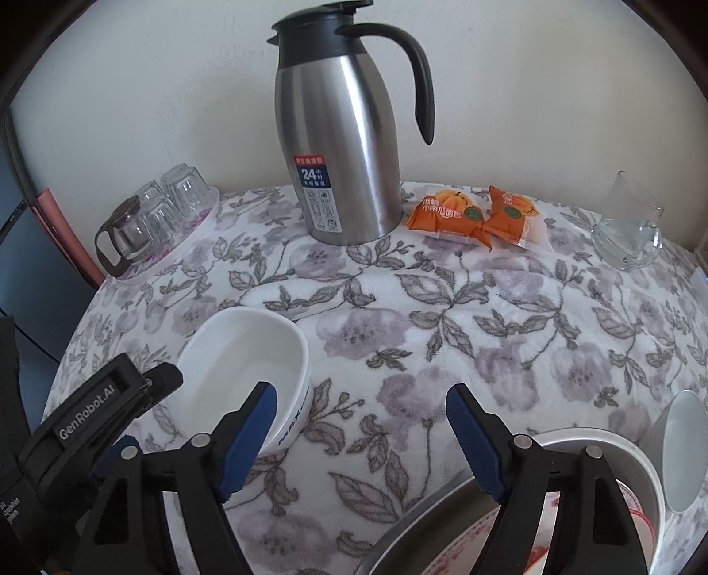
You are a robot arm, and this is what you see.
range to pixel (320,500) ... 16.4 cm
depth to pixel (432,275) ... 26.2 cm
Euclidean distance pixel (408,467) to pixel (571,265) ... 27.6 cm
nearer of pixel (408,467) and pixel (571,265) ... Pixel (408,467)
pixel (165,483) / pixel (432,275) distance ... 26.2 cm
camera depth of pixel (558,389) ... 18.0 cm
proximity winner pixel (398,205) vs pixel (165,483) ... Pixel (165,483)
